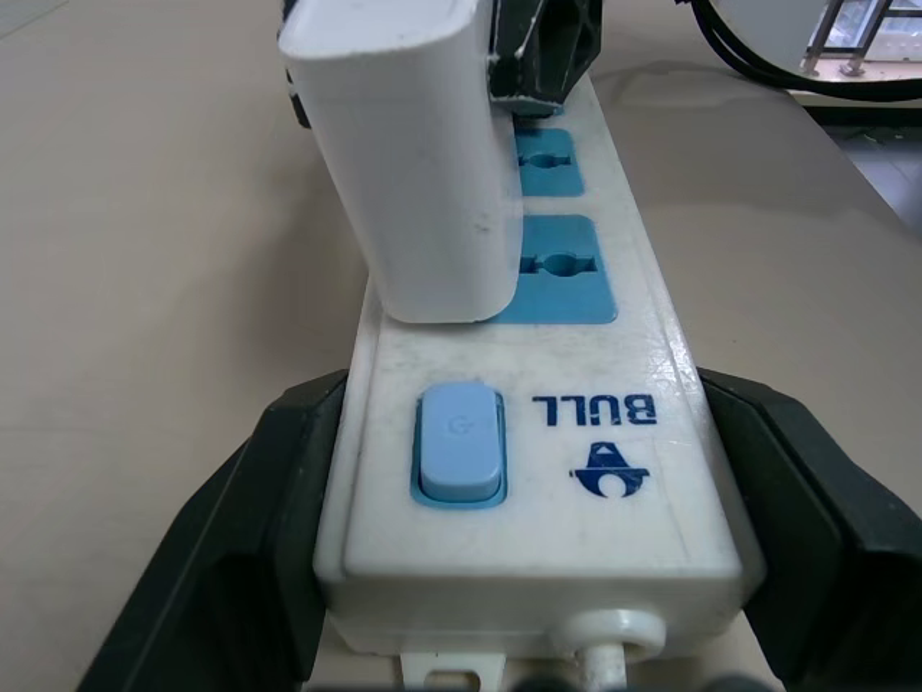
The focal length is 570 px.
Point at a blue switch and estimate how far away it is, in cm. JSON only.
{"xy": [458, 464], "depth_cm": 7.7}
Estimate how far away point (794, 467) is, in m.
0.068
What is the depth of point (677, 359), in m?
0.093
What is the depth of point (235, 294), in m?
0.150
